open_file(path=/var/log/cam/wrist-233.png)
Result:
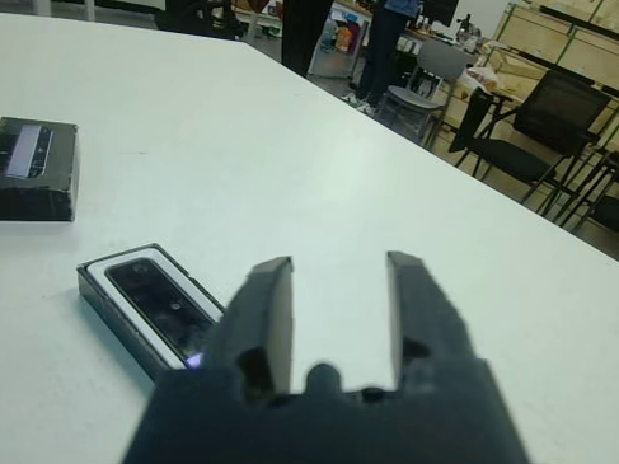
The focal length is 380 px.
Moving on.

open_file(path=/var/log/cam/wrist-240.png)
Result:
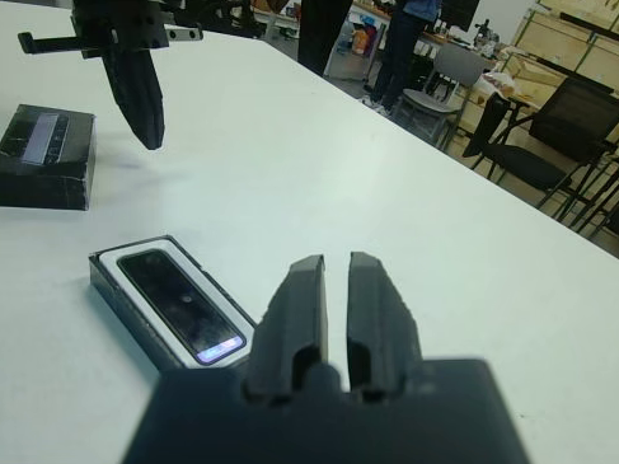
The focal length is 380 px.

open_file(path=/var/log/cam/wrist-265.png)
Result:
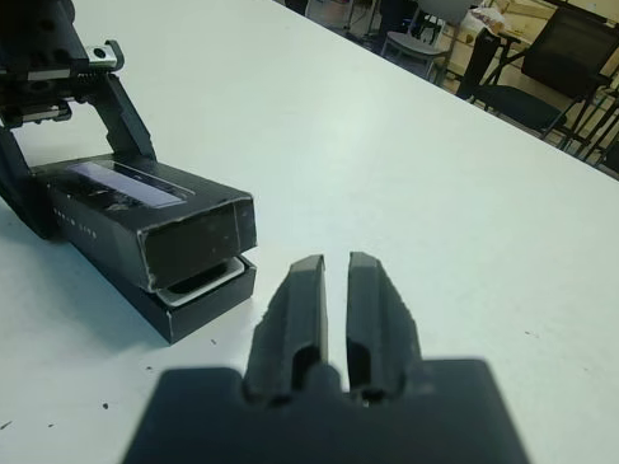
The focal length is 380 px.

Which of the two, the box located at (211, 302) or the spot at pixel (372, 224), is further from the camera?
the spot at pixel (372, 224)
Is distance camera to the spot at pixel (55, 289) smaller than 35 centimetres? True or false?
true
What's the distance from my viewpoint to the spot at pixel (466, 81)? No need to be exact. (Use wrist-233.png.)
approximately 267 centimetres
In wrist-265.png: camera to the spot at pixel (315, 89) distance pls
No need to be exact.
approximately 48 centimetres
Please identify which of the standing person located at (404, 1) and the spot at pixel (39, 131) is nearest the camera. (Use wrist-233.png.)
the spot at pixel (39, 131)
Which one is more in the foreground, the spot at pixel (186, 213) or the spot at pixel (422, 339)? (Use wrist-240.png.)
the spot at pixel (422, 339)
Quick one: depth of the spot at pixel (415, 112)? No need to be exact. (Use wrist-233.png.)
approximately 254 centimetres
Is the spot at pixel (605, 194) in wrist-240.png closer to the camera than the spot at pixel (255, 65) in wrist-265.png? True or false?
false
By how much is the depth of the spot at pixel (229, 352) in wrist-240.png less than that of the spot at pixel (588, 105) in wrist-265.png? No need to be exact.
200 centimetres
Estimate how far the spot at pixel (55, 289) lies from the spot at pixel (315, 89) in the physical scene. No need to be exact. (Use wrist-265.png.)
approximately 38 centimetres
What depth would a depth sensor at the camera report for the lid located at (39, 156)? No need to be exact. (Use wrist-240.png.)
approximately 28 centimetres
